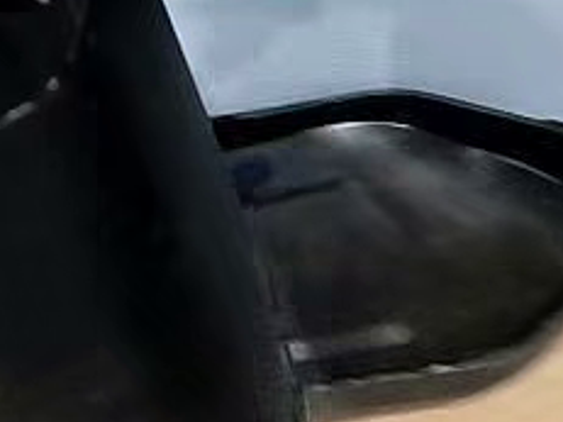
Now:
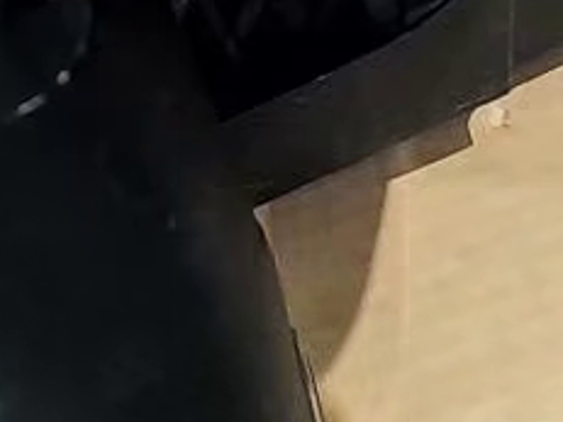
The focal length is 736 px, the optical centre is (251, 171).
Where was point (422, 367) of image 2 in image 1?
out of view
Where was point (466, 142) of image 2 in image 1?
out of view
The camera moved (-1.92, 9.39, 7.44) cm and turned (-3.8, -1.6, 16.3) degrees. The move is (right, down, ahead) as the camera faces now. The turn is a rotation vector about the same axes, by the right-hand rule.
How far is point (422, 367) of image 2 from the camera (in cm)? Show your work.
In image 1: out of view, so can't triangulate
Estimated depth ~ 12.8 cm
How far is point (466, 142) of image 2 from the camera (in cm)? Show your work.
In image 1: out of view, so can't triangulate
Estimated depth ~ 14.9 cm
